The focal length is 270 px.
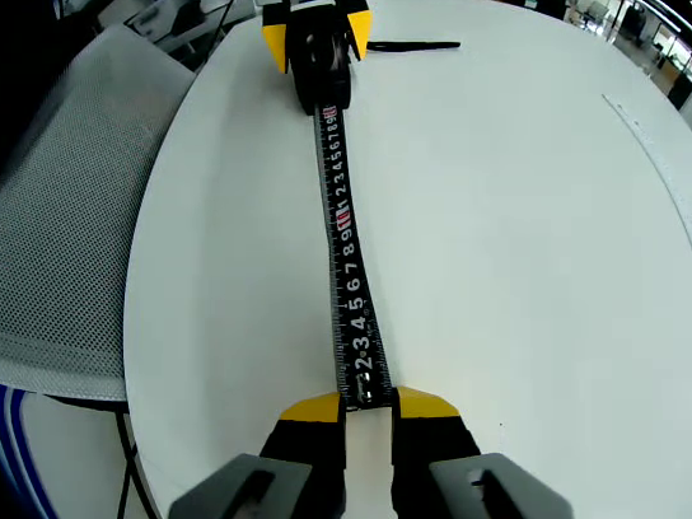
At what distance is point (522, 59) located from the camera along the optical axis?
21.9 cm

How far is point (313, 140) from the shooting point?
0.189m

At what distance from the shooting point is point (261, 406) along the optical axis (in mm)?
128

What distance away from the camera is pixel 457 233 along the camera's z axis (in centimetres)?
14.7

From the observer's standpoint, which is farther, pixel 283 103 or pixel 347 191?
pixel 283 103

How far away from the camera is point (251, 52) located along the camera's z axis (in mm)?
287

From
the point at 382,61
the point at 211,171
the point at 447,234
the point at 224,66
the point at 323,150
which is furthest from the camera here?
the point at 224,66

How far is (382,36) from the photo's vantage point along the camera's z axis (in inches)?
10.02

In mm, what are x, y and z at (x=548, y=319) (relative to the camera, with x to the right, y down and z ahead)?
(116, 35, 120)

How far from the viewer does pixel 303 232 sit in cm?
16.1

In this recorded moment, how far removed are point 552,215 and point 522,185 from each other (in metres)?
0.031

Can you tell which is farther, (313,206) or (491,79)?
(491,79)

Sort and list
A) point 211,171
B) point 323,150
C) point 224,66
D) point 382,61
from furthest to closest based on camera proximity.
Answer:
point 224,66, point 382,61, point 211,171, point 323,150

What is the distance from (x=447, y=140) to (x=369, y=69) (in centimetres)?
12.6

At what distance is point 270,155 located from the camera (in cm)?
19.0

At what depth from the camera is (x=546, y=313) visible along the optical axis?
0.399 ft

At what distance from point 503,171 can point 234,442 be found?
24.8 centimetres

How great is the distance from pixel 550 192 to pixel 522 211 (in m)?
0.036

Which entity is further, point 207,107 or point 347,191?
point 207,107

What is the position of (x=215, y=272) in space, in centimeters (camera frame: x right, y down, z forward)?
(-8.5, 0.8, 16.1)

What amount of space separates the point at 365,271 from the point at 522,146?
0.161m

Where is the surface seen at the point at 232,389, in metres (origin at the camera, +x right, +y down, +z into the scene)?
(-0.068, 0.074, 0.133)

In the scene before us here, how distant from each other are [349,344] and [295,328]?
0.109 feet
